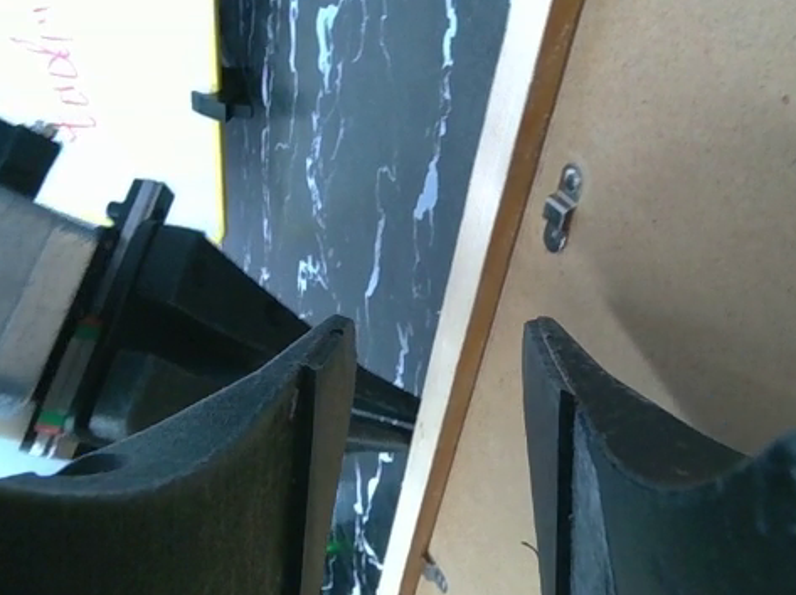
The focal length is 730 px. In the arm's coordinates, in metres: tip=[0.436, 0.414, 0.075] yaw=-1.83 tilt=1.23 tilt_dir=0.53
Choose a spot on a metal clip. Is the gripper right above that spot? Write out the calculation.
Metal clip: pixel (562, 202)
Spot straight below the gripper: (587, 309)
Error right in the image ≈ -0.008 m
Error up in the image ≈ 0.024 m
Image right, in the arm's axes = (cos(yaw), sin(yaw)) = (cos(-1.83), sin(-1.83)) = (-0.256, -0.967)
Image up, in the arm's axes = (-sin(yaw), cos(yaw)) = (0.967, -0.256)
Move = error right * image right + error up * image up = -0.008 * (-0.256, -0.967) + 0.024 * (0.967, -0.256) = (0.025, 0.002) m
New position = tip + move = (0.436, 0.414) + (0.025, 0.002) = (0.461, 0.416) m
Distance to move = sqrt(0.025^2 + 0.002^2) = 0.025 m
Lined up (within 0.02 m)? 0.025 >= 0.02, so no
